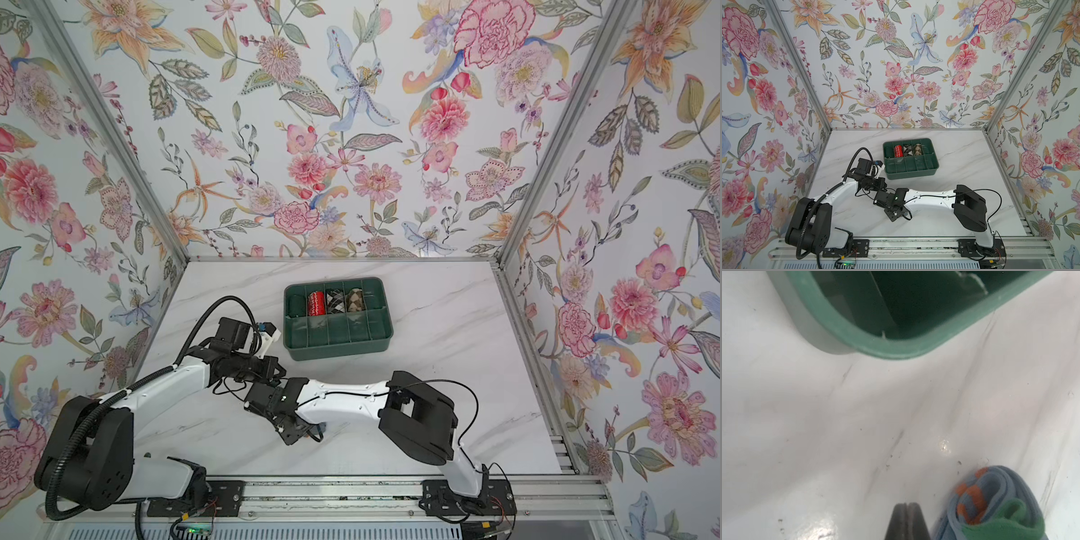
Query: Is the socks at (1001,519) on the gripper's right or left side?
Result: Right
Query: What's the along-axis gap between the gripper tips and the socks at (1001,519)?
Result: 3.7 cm
